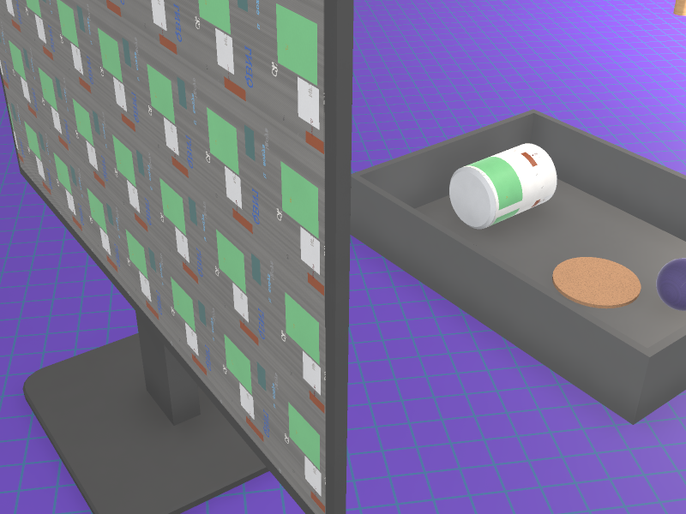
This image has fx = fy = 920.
> How far does the camera sit from the can seen at (502, 185), in centimetres? Round it. Tell me briefly.
The estimated depth of the can seen at (502, 185) from the camera is 103 cm.
> Of the two, pixel (77, 269) and pixel (566, 374), which one is farther back? Tell me briefly.
Given pixel (77, 269) and pixel (566, 374), the farther one from the lens is pixel (77, 269).
> Tell me the distance from the viewpoint to the coaster seen at (596, 283). [centimetres] Round it. Tell me briefly.
From where the picture was taken, the coaster seen at (596, 283) is about 96 cm away.
> Taking depth into account, what's the distance between the coaster seen at (596, 283) and pixel (324, 229), in centimetres? Round it. Tell me briefly.
Measured in 3D, the distance from the coaster seen at (596, 283) to pixel (324, 229) is 60 cm.
> Using depth, how far is pixel (566, 374) from the can seen at (502, 185), in centimetres? Round it. Tell me briefly.
Measured point to point, pixel (566, 374) and the can seen at (502, 185) are 26 cm apart.
> hey which is further back, pixel (440, 212) or pixel (324, 229)
Tell me briefly.
Between pixel (440, 212) and pixel (324, 229), the more distant from the lens is pixel (440, 212).
> Compute the norm of the vector from pixel (455, 211) to pixel (664, 236). [centimetres] Round it. Tell me briefly.
As the crow flies, pixel (455, 211) to pixel (664, 236) is 24 cm.
